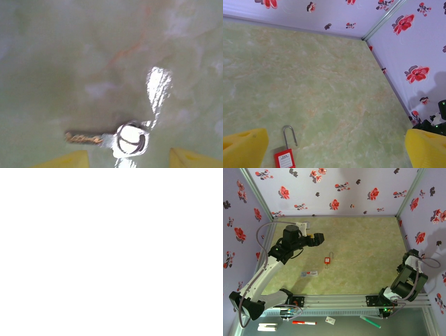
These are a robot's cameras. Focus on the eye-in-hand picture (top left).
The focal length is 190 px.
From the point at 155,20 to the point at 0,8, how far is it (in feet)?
0.273

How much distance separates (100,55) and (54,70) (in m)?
0.028

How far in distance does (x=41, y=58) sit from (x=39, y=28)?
0.016m

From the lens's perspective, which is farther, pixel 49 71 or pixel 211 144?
pixel 211 144

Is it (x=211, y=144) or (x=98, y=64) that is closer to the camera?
(x=98, y=64)

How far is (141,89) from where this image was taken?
4.64 inches

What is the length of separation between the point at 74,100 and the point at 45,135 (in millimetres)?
28

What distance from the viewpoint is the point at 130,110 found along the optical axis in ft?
0.395

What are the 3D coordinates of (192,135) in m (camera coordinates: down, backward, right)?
(0.036, -0.129, 0.057)

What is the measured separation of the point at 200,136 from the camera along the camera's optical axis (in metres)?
0.130

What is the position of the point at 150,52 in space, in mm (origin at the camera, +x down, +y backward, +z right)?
(-19, -113, 23)

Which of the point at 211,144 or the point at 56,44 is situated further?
the point at 211,144

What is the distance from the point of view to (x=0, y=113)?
0.112 m

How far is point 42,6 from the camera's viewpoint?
0.102 m

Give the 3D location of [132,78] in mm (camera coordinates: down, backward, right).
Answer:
(-3, -116, 13)

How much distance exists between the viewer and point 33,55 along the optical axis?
10.7 cm

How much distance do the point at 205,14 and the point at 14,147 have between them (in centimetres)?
14.1

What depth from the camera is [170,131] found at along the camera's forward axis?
127 millimetres

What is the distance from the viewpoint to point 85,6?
0.104 metres

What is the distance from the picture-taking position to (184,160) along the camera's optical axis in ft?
0.243

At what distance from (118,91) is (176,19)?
0.180 ft
